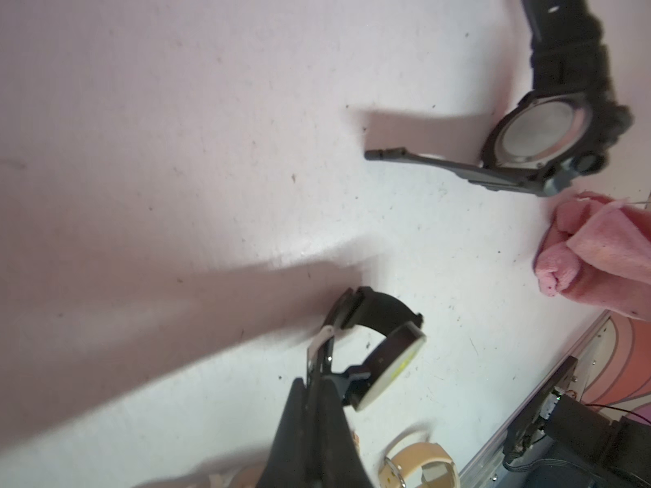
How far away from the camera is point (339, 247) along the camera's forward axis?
0.116 metres

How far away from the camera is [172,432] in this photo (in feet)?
0.327

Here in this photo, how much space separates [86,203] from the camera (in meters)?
0.065

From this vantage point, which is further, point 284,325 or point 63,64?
point 284,325

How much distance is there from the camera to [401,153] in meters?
0.104

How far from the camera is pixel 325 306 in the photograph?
123mm

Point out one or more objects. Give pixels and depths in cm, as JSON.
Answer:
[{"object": "dial", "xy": [394, 367], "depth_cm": 10.4}]

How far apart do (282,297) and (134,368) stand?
0.054 metres

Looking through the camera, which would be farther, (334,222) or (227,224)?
(334,222)

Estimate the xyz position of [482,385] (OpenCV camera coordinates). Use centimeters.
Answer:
(15.1, 12.8, 27.7)

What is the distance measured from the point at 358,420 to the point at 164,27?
193mm

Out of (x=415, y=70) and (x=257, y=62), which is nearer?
(x=257, y=62)

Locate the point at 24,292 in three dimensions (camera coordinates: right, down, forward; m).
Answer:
(-0.075, 0.011, 0.063)

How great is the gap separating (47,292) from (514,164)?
0.609 ft

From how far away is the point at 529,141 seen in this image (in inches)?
5.46

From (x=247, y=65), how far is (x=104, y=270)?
67mm

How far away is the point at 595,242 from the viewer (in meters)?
0.207

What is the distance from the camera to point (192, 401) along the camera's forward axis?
3.97 inches
